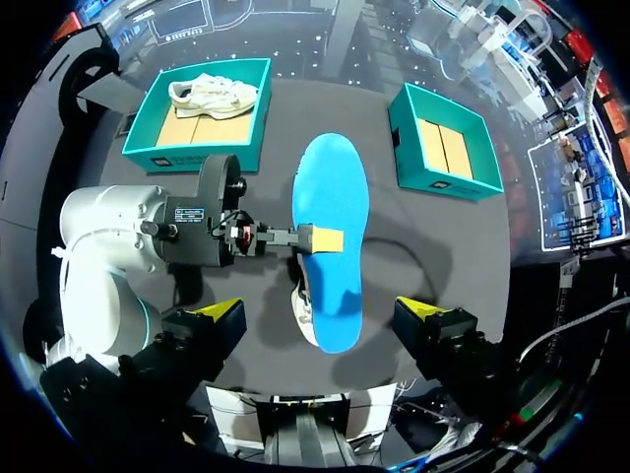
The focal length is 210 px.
Who's closer to the camera, point (252, 283) or the insole @ (333, 187)? Tell me briefly. Answer: The insole @ (333, 187), by the look of it.
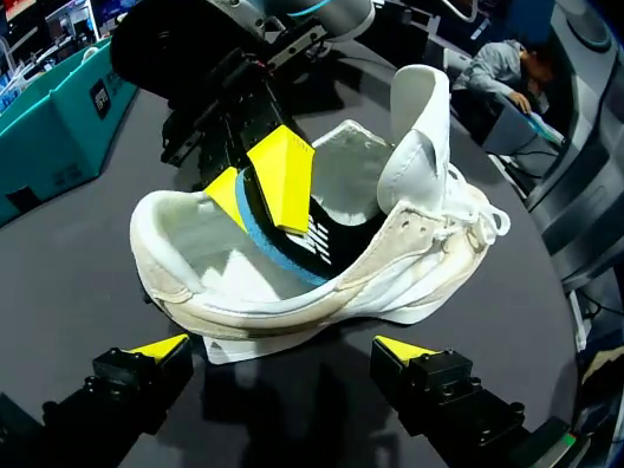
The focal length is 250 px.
Who's closer to the camera, point (319, 121) or point (233, 357)? Tell me briefly. Answer: Point (233, 357), by the look of it.
